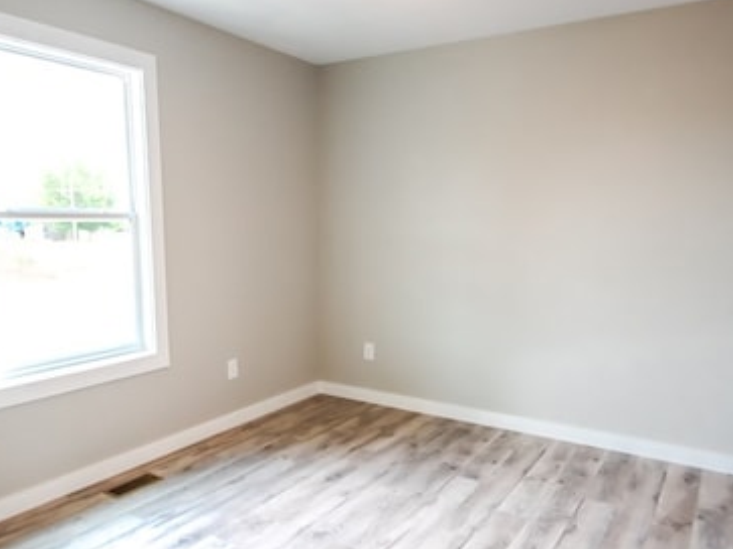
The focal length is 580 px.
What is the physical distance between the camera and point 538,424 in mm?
3667

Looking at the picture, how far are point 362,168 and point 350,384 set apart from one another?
1.65m

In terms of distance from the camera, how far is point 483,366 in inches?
152

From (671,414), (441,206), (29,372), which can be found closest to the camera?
(29,372)

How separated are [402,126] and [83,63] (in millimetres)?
2014

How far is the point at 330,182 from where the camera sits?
4.45 meters

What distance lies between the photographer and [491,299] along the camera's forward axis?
3.82 metres

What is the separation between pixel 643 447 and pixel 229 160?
305 centimetres

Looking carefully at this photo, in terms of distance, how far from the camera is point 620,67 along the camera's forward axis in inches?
132

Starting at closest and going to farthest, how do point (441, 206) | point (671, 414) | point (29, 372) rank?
point (29, 372)
point (671, 414)
point (441, 206)

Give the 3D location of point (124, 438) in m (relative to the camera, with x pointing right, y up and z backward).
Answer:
(-1.33, -0.91, -3.08)

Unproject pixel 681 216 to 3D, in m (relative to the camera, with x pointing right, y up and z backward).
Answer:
(1.72, 0.30, -3.21)

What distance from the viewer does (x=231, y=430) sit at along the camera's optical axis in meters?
3.70

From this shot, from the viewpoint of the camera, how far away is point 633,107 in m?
3.32

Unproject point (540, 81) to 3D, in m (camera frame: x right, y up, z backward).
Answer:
(1.04, 1.13, -3.58)

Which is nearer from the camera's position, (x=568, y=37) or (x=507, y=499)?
(x=507, y=499)

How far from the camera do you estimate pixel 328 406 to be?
4.25 m

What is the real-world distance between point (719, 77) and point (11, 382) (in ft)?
12.4

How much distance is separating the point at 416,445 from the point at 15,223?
8.06 feet

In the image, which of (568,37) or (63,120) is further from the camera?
(568,37)

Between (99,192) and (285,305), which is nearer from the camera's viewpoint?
(99,192)

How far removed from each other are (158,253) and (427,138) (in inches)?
75.7

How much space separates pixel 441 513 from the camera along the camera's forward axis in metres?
2.64
